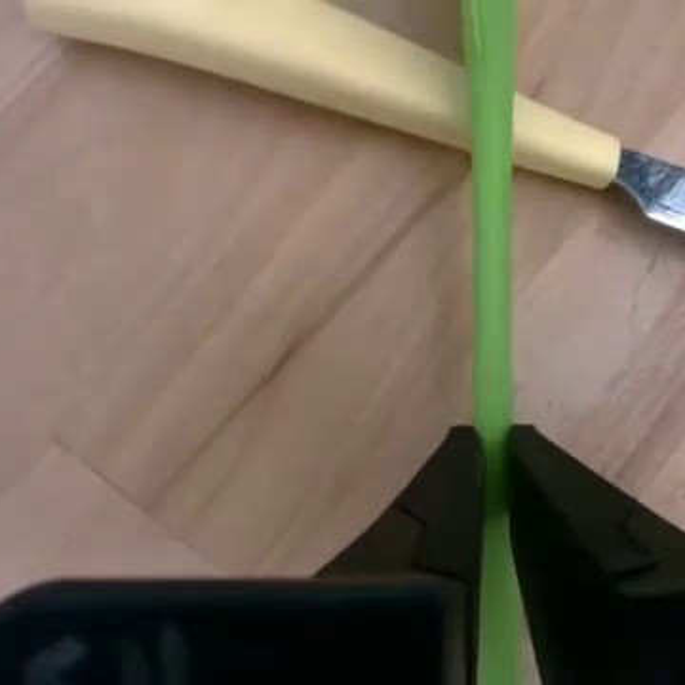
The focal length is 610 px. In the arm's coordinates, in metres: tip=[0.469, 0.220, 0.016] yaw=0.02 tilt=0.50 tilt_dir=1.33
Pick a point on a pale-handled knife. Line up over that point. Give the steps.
Pale-handled knife: pixel (293, 69)
Going straight down, the gripper lands at: (488, 446)
Gap right in the image ≈ -0.035 m
Gap up in the image ≈ 0.059 m
Image right, in the arm's axes = (cos(yaw), sin(yaw)) = (cos(0.02), sin(0.02)) = (1.000, 0.020)
Image up, in the arm's axes = (-sin(yaw), cos(yaw)) = (-0.020, 1.000)
Move = gap right · image right + gap up · image up = -0.035 · (1.000, 0.020) + 0.059 · (-0.020, 1.000) = (-0.036, 0.058) m
Goal = tip + move = (0.469, 0.220) + (-0.036, 0.058) = (0.433, 0.278) m
Distance to move = √((-0.036)² + 0.058²) = 0.068 m
Lined up already (within 0.02 m)? 0.068 ≥ 0.02, so no
